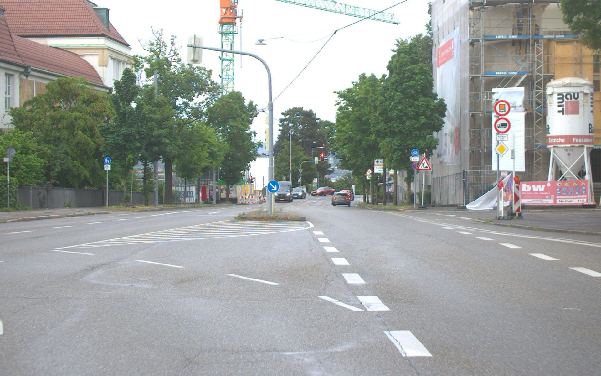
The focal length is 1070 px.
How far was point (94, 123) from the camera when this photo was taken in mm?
65208

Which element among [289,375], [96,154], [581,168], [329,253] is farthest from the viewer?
[96,154]

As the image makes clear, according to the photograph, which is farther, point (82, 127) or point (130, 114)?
point (82, 127)

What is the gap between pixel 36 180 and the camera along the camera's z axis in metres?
51.2

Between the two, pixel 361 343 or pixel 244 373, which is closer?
pixel 244 373

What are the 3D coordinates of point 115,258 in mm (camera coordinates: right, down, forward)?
(-3118, 1250, 18269)

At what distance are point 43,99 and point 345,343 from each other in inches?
2320

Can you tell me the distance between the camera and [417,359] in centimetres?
865

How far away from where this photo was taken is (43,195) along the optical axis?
177 ft

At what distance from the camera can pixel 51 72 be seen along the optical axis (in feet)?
252

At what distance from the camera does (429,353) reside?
9009 mm

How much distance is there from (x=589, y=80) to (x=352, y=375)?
48539mm

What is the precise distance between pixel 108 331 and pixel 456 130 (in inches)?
2311

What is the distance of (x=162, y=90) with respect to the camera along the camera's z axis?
6912 cm

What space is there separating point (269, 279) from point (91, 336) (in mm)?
5625

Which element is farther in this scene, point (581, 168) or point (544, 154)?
point (544, 154)

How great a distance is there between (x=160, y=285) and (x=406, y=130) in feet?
158

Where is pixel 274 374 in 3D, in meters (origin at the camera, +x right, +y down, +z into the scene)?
(-0.18, 1.42, 8.08)

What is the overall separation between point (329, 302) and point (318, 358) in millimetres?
3722

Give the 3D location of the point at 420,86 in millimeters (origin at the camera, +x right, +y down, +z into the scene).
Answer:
(6724, -5344, 59251)

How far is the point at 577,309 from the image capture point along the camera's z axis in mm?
11941

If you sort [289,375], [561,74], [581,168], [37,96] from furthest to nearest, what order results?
[37,96]
[561,74]
[581,168]
[289,375]

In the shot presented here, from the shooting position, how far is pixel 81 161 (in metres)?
63.4
